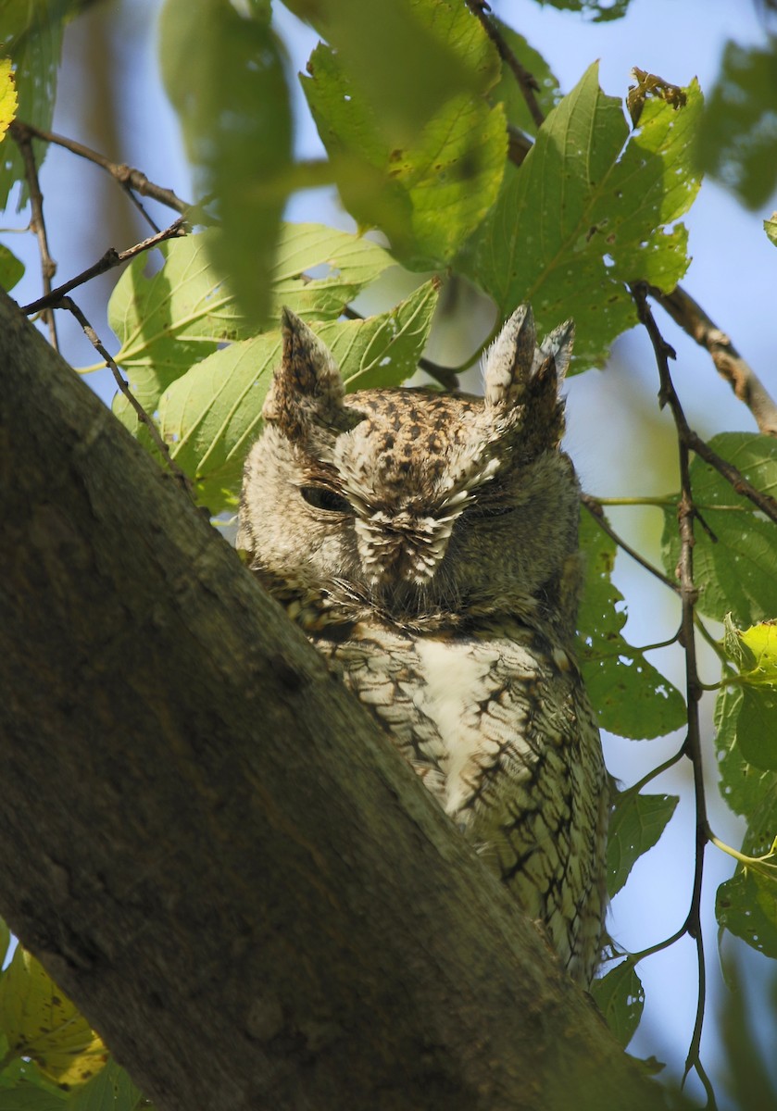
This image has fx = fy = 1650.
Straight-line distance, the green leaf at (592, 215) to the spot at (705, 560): 3.4 in.
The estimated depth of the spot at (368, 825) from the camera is 10.4 in.
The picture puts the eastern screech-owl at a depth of 15.1 in.
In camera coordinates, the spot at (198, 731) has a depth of 10.1 in.
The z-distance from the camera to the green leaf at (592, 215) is 14.6 in.
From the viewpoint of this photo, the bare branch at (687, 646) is 14.1 in away.
